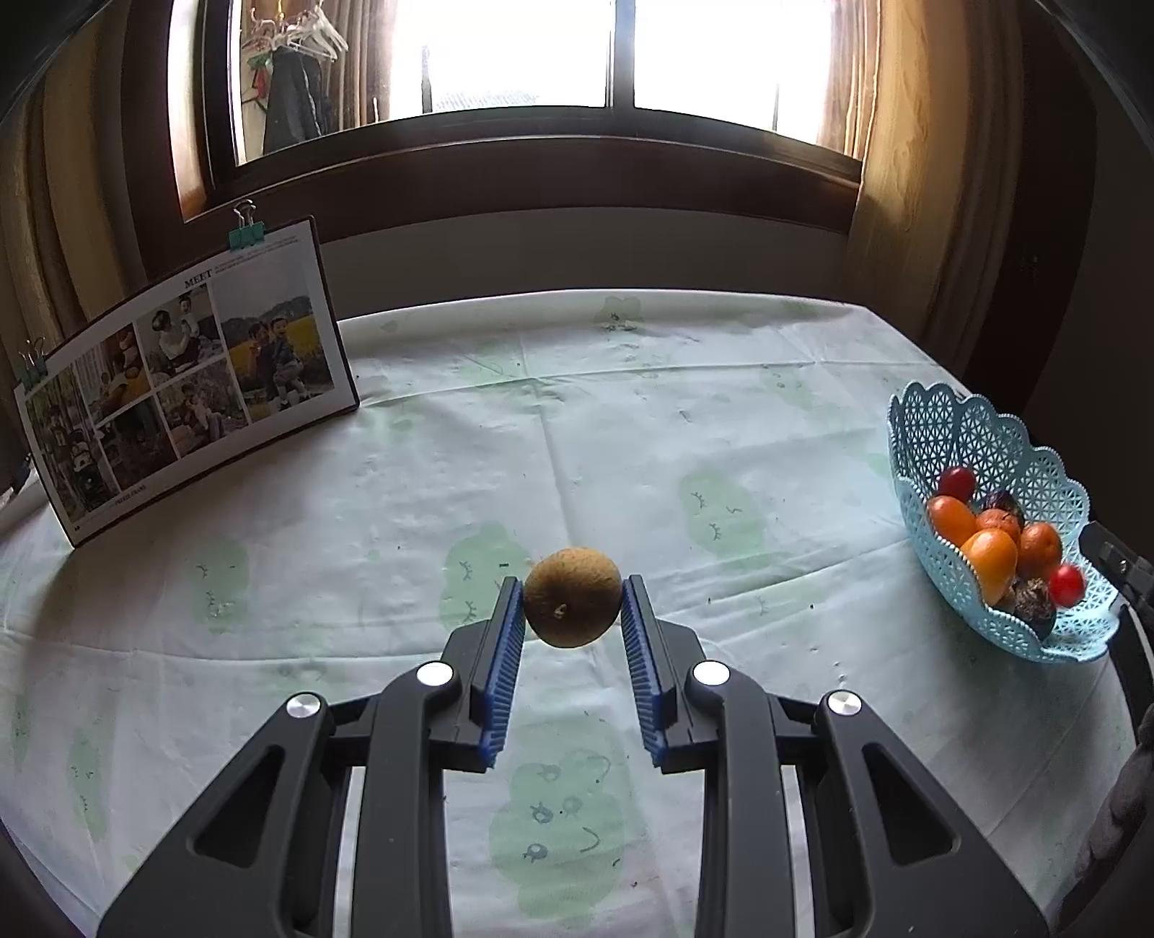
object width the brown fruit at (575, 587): 2.5 centimetres.
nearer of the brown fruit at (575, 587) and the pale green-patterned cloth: The brown fruit.
